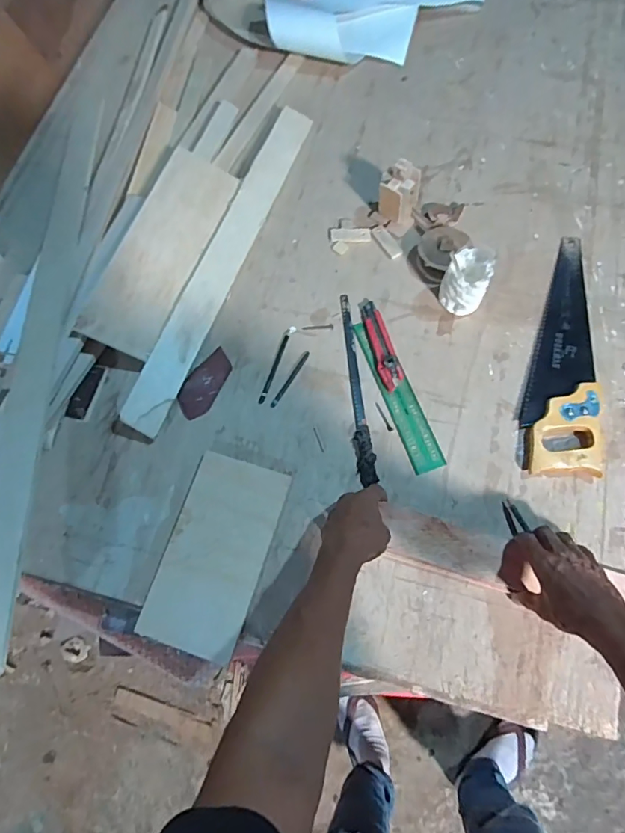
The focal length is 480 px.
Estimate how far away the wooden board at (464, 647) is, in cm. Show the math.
Edges: (345, 636), (621, 688)
Physical span across the line of sight ≈ 35.1 cm
Span in the image = √((621 - 345)² + (688 - 636)²) = 281 px
Depth = focal length × physical span / span in the image = 480 × 35.1 / 281 = 60.0 cm
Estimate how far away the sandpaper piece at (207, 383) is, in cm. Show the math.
Edges: (222, 349), (183, 416)
Physical span across the line of sight ≈ 11.6 cm
Span in the image = √((222 - 183)² + (416 - 349)²) = 78 px
Depth = focal length × physical span / span in the image = 480 × 11.6 / 78 = 71.4 cm
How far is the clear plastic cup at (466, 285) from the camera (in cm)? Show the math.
Edges: (480, 247), (453, 315)
Physical span across the line of sight ≈ 10.9 cm
Span in the image = √((480 - 453)² + (315 - 247)²) = 73 px
Depth = focal length × physical span / span in the image = 480 × 10.9 / 73 = 71.7 cm
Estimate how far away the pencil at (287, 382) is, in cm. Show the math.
Edges: (308, 351), (272, 407)
Physical span across the line of sight ≈ 10.2 cm
Span in the image = √((308 - 272)² + (407 - 351)²) = 67 px
Depth = focal length × physical span / span in the image = 480 × 10.2 / 67 = 73.1 cm
